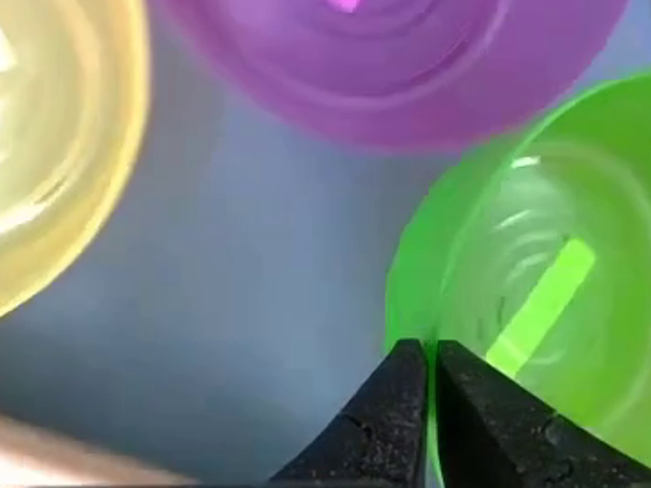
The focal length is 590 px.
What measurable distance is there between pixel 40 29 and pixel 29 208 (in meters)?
0.040

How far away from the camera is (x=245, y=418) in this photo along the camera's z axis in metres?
0.156

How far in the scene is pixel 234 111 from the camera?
14.7 cm

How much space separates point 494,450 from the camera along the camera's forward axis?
6.6cm

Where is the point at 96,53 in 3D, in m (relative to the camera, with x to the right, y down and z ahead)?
(-0.052, -0.044, 0.141)

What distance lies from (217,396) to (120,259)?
0.140ft

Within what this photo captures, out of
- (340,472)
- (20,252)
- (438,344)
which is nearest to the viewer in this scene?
(340,472)

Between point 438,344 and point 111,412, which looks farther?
point 111,412

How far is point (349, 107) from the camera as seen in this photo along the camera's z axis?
6.05 inches

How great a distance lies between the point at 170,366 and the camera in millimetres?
151

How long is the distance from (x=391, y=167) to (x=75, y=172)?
7.7 cm

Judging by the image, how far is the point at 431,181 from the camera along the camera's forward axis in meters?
0.158

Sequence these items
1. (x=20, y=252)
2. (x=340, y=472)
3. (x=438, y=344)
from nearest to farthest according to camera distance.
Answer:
1. (x=340, y=472)
2. (x=438, y=344)
3. (x=20, y=252)

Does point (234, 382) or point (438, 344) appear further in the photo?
point (234, 382)

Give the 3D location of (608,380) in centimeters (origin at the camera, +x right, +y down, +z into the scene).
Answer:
(7.5, 3.6, 14.8)

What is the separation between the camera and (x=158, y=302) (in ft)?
0.489

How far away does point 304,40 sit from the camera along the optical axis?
0.500 ft

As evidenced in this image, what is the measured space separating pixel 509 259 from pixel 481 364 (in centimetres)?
5.7

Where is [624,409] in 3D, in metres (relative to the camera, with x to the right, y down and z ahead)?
(0.079, 0.043, 0.146)

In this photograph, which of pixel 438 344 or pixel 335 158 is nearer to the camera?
pixel 438 344

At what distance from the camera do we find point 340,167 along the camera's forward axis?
153 millimetres

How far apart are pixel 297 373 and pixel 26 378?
2.58 inches
